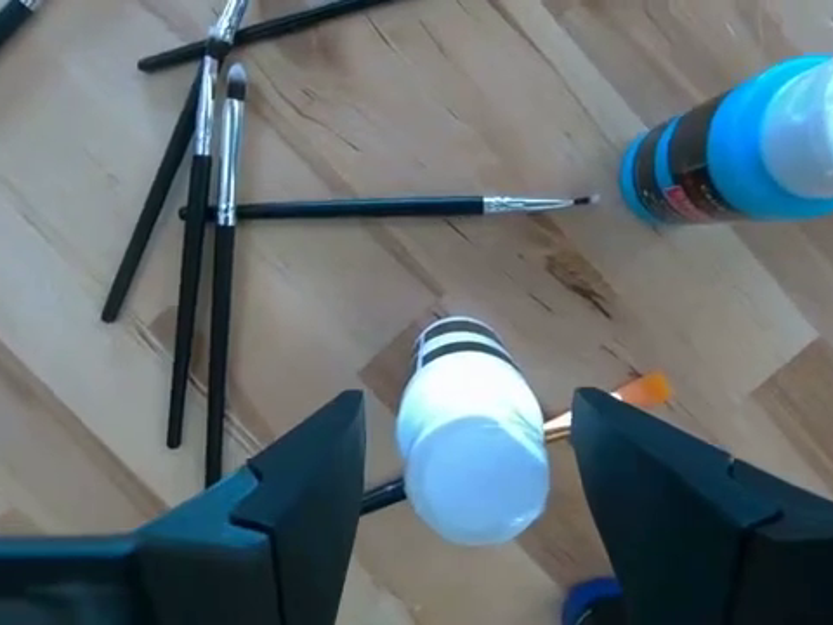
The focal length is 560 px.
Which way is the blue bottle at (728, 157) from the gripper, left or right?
That's right.
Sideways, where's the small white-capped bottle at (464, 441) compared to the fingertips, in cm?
It's 0.4 cm left.
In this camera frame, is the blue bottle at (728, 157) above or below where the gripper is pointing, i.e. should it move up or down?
Up from the camera's view.
